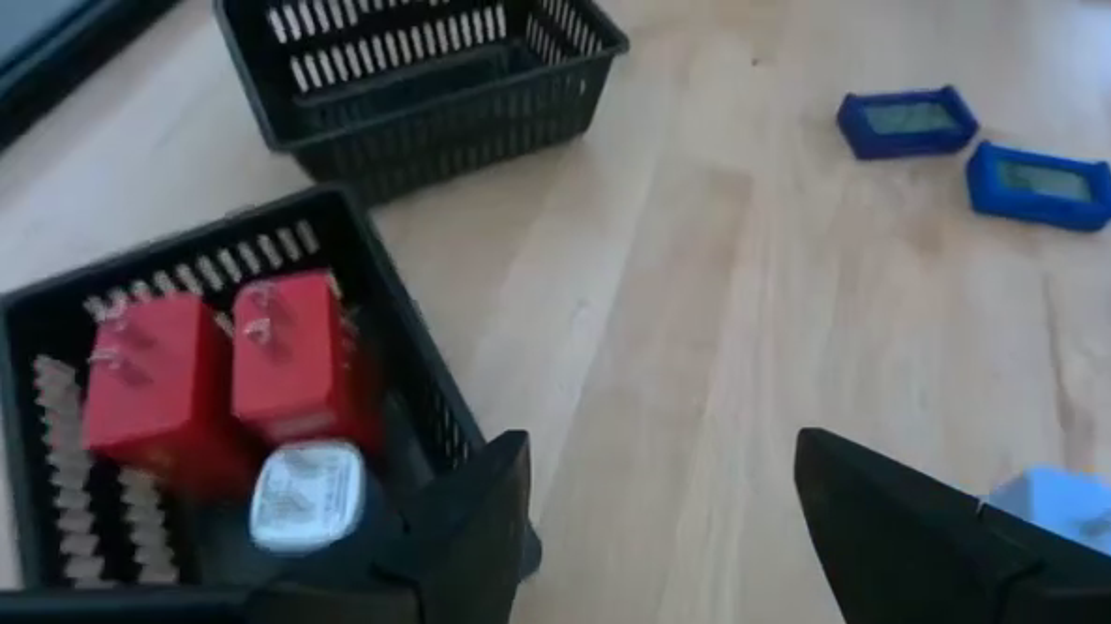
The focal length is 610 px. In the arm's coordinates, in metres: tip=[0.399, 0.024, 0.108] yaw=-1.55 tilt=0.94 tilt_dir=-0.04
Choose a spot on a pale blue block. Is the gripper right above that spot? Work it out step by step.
Pale blue block: pixel (1065, 506)
Spot straight below the gripper: (609, 584)
Offset right in the picture ≈ 0.120 m
Offset up in the picture ≈ 0.009 m
Picture right, in the arm's axes = (cos(yaw), sin(yaw)) = (cos(-1.55), sin(-1.55)) = (0.021, -1.000)
Picture up, in the arm's axes = (-sin(yaw), cos(yaw)) = (1.000, 0.021)
Move = offset right × picture right + offset up × picture up = 0.120 × (0.021, -1.000) + 0.009 × (1.000, 0.021) = (0.012, -0.120) m
New position = tip + move = (0.399, 0.024) + (0.012, -0.120) = (0.411, -0.096) m
Length of the move = √(0.012² + (-0.120)²) = 0.121 m
Lined up (within 0.02 m)? 0.121 ≥ 0.02, so no
